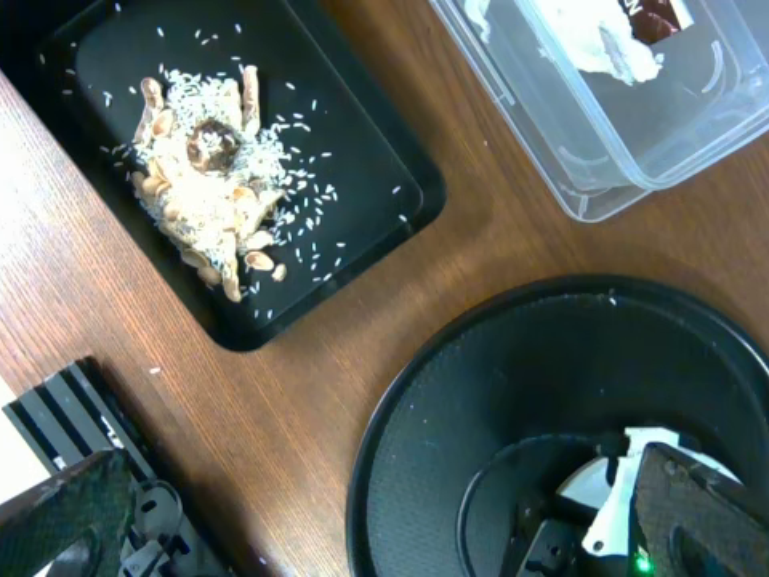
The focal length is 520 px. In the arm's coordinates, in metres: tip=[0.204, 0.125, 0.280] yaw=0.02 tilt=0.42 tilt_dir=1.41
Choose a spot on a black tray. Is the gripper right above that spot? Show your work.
Black tray: at (47, 37)
Where the gripper would land: (355, 319)
Offset right in the image: about -0.215 m
Offset up in the image: about 0.195 m
Image right, in the arm's axes = (cos(yaw), sin(yaw)) = (cos(0.02), sin(0.02)) = (1.000, 0.020)
Image up, in the arm's axes = (-sin(yaw), cos(yaw)) = (-0.020, 1.000)
Move = offset right * image right + offset up * image up = -0.215 * (1.000, 0.020) + 0.195 * (-0.020, 1.000) = (-0.219, 0.191) m
Goal = tip + move = (0.204, 0.125) + (-0.219, 0.191) = (-0.015, 0.316) m
Length of the move = sqrt((-0.219)^2 + 0.191^2) = 0.291 m
Lined up (within 0.02 m)? 0.291 >= 0.02, so no
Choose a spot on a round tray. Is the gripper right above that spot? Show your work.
Round tray: at (588, 353)
Where the gripper would land: (355, 319)
Offset right in the image: about 0.181 m
Offset up in the image: about -0.025 m
Image right, in the arm's axes = (cos(yaw), sin(yaw)) = (cos(0.02), sin(0.02)) = (1.000, 0.020)
Image up, in the arm's axes = (-sin(yaw), cos(yaw)) = (-0.020, 1.000)
Move = offset right * image right + offset up * image up = 0.181 * (1.000, 0.020) + (-0.025) * (-0.020, 1.000) = (0.181, -0.021) m
Goal = tip + move = (0.204, 0.125) + (0.181, -0.021) = (0.385, 0.104) m
Length of the move = sqrt(0.181^2 + (-0.021)^2) = 0.182 m
Lined up (within 0.02 m)? 0.182 >= 0.02, so no
